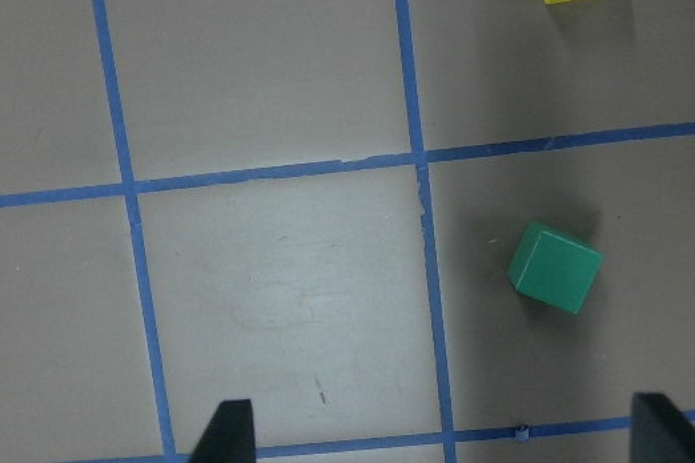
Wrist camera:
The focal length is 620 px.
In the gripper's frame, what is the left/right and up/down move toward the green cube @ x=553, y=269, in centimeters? right by 10.5 cm, down by 3.4 cm
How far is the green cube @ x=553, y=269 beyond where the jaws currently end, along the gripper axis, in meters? 0.289 m
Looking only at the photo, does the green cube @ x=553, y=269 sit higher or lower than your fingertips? higher
